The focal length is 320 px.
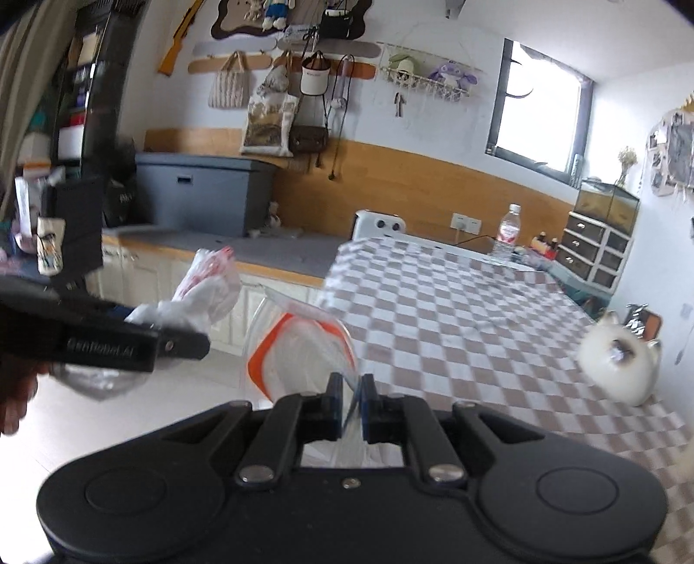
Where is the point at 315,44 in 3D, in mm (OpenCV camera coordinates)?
(-208, -1379, 1317)

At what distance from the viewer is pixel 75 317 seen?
100 mm

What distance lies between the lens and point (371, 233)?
1362mm

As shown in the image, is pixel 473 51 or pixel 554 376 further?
pixel 473 51

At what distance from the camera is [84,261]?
110.4 centimetres

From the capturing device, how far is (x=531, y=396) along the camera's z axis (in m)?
0.376

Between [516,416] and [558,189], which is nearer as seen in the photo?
[516,416]

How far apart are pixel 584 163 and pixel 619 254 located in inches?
29.60

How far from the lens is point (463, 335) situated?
50.5 centimetres

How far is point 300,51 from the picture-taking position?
4.447 ft

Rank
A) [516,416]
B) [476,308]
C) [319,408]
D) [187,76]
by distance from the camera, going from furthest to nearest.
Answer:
[187,76]
[476,308]
[516,416]
[319,408]

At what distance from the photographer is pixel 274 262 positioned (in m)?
1.289

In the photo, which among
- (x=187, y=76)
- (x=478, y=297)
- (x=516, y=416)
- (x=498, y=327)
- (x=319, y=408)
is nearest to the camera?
(x=319, y=408)

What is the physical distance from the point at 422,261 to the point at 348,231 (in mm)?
973

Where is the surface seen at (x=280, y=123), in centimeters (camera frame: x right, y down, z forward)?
(-38.3, -92.6, 147.3)

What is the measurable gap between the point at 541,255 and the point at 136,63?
2653 millimetres

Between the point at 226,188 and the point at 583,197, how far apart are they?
1.738 m

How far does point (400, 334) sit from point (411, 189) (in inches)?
53.45

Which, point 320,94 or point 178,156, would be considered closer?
point 178,156

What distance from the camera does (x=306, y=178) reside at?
5.438 ft

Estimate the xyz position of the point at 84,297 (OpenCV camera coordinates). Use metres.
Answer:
(-0.195, -0.003, 0.174)

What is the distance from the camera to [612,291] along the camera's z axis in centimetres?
116.4

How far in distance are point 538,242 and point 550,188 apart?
34.5 cm
